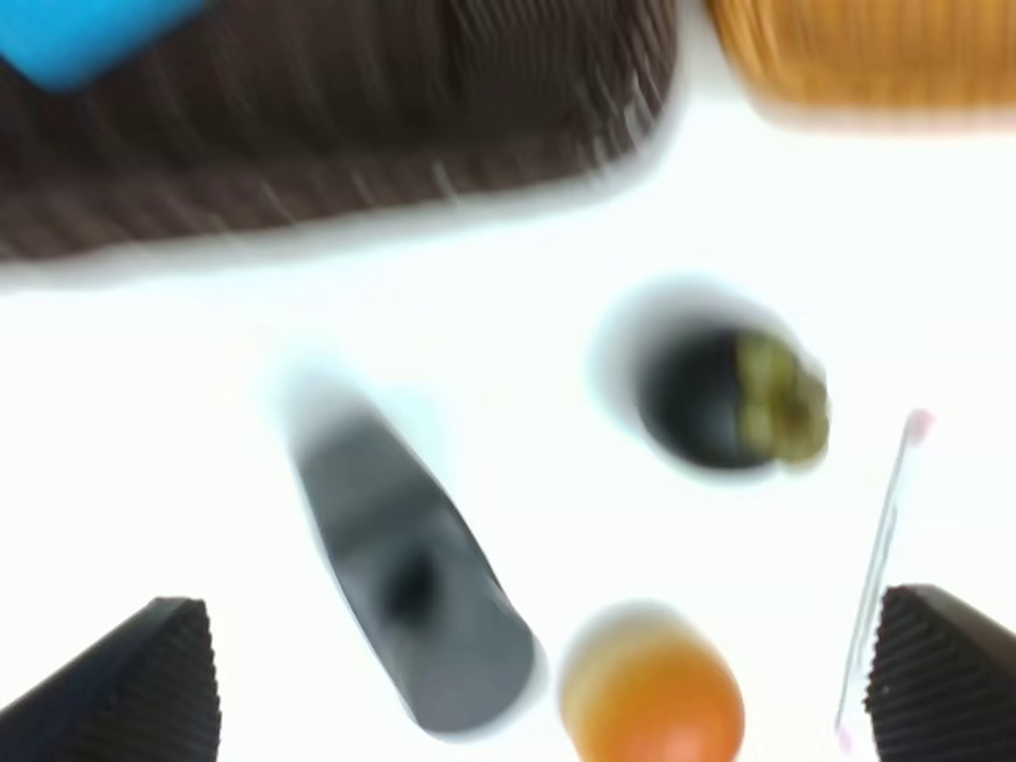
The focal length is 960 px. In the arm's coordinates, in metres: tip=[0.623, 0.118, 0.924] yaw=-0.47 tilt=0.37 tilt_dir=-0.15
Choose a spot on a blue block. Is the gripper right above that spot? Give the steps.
Blue block: at (61, 43)
Where the gripper would land: (298, 307)
Error right in the picture ≈ -0.060 m
Error up in the picture ≈ 0.081 m
Picture right, in the arm's axes = (cos(yaw), sin(yaw)) = (cos(-0.47), sin(-0.47)) = (0.892, -0.453)
Picture up, in the arm's axes = (-sin(yaw), cos(yaw)) = (0.453, 0.892)
Move = error right × picture right + error up × picture up = -0.060 × (0.892, -0.453) + 0.081 × (0.453, 0.892) = (-0.017, 0.099) m
New position = tip + move = (0.623, 0.118) + (-0.017, 0.099) = (0.606, 0.217) m
Distance to move = √((-0.017)² + 0.099²) = 0.100 m
Lined up (within 0.02 m)? 0.100 ≥ 0.02, so no
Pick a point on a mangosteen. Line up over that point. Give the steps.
Mangosteen: at (727, 397)
Where the gripper would land: (298, 307)
Error right in the picture ≈ 0.126 m
Error up in the picture ≈ -0.029 m
Picture right, in the arm's axes = (cos(yaw), sin(yaw)) = (cos(-0.47), sin(-0.47)) = (0.892, -0.453)
Picture up, in the arm's axes = (-sin(yaw), cos(yaw)) = (0.453, 0.892)
Move = error right × picture right + error up × picture up = 0.126 × (0.892, -0.453) + (-0.029) × (0.453, 0.892) = (0.099, -0.083) m
New position = tip + move = (0.623, 0.118) + (0.099, -0.083) = (0.722, 0.035) m
Distance to move = √(0.099² + (-0.083)²) = 0.129 m
Lined up already (within 0.02 m)? 0.129 ≥ 0.02, so no
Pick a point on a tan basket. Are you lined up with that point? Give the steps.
Tan basket: at (897, 54)
Where the gripper would land: (298, 307)
Error right in the picture ≈ 0.213 m
Error up in the picture ≈ 0.077 m
Picture right, in the arm's axes = (cos(yaw), sin(yaw)) = (cos(-0.47), sin(-0.47)) = (0.892, -0.453)
Picture up, in the arm's axes = (-sin(yaw), cos(yaw)) = (0.453, 0.892)
Move = error right × picture right + error up × picture up = 0.213 × (0.892, -0.453) + 0.077 × (0.453, 0.892) = (0.225, -0.028) m
New position = tip + move = (0.623, 0.118) + (0.225, -0.028) = (0.848, 0.090) m
Distance to move = √(0.225² + (-0.028)²) = 0.227 m
Lined up (within 0.02 m)? 0.227 ≥ 0.02, so no
